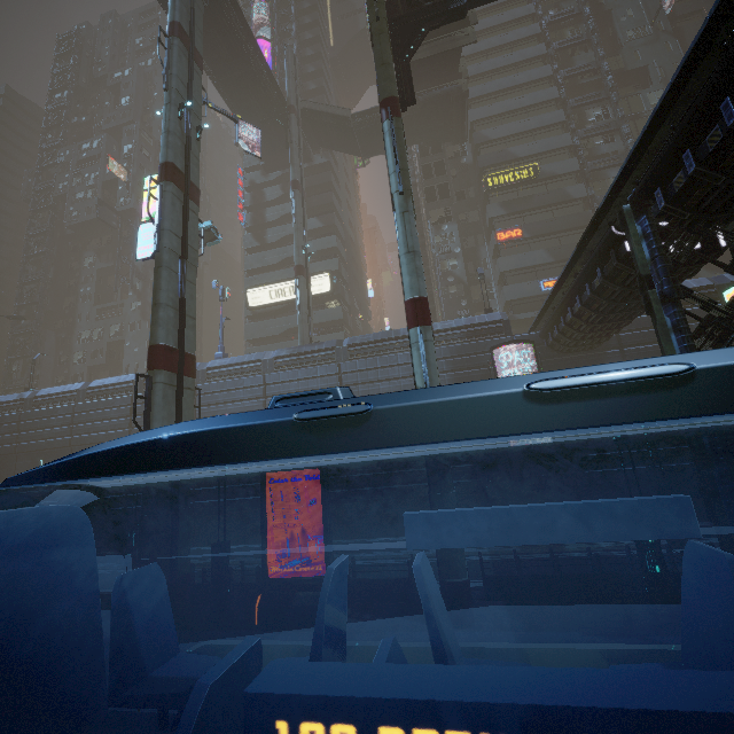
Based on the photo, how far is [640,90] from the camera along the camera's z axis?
134ft

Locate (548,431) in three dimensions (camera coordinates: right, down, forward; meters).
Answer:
(0.73, 0.26, 1.47)

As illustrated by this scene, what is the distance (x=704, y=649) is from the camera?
1.93m

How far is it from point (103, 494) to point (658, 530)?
36.1m

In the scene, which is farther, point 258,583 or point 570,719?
point 258,583

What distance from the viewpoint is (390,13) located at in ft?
58.0

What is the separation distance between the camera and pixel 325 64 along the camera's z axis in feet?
170

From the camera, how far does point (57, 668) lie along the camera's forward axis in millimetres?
2938

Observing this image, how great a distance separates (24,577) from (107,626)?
14.4 m

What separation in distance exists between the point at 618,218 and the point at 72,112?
8881cm

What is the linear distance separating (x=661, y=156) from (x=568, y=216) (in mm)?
29378

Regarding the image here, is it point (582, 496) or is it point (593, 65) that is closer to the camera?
point (582, 496)

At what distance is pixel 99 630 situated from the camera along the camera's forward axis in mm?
3295

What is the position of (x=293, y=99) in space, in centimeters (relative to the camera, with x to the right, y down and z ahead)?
(-752, -2723, 3731)

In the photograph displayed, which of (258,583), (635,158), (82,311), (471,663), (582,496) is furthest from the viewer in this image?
(82,311)

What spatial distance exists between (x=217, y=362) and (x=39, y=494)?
60.6ft

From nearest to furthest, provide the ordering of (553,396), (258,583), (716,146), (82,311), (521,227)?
(553,396) < (716,146) < (258,583) < (521,227) < (82,311)

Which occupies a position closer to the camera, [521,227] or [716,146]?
[716,146]

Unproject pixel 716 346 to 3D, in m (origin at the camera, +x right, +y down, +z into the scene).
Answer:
(10.15, -0.58, 10.66)

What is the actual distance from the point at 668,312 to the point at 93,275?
6727cm

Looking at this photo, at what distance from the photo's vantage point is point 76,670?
306 centimetres

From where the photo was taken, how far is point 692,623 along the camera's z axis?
2.04m

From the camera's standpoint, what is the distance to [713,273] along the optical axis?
1320 inches
